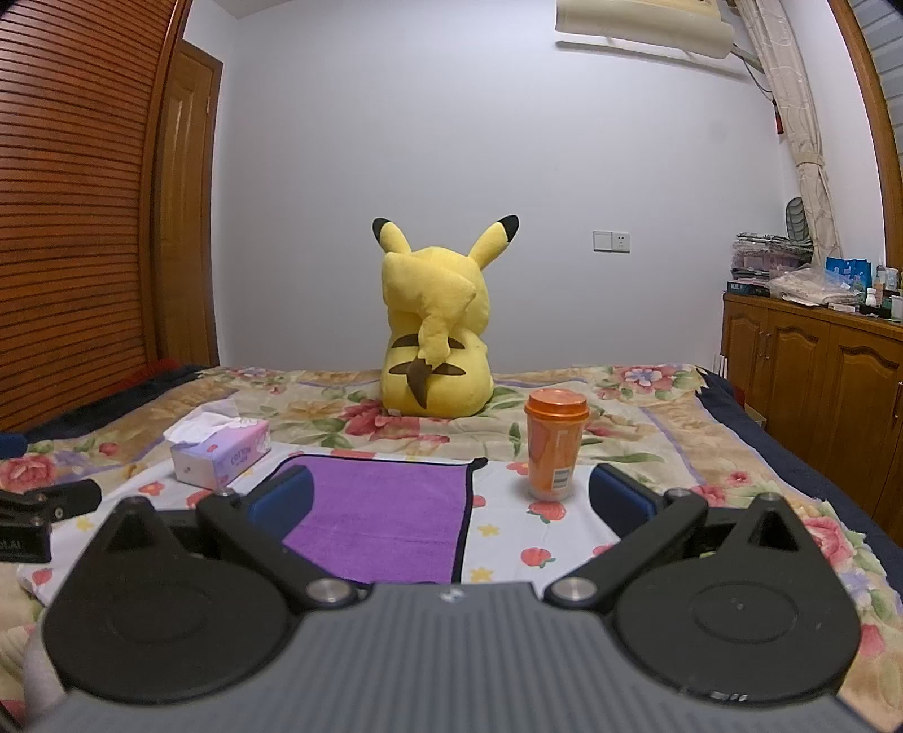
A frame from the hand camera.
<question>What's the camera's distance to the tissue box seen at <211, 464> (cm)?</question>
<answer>49.7</answer>
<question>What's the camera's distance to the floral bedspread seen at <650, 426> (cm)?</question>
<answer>78.7</answer>
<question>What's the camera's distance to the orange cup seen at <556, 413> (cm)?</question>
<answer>48.8</answer>
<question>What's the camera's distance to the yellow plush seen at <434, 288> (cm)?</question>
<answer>80.3</answer>
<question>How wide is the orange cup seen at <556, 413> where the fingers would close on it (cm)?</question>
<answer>6.7</answer>
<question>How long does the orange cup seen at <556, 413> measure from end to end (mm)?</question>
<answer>144</answer>
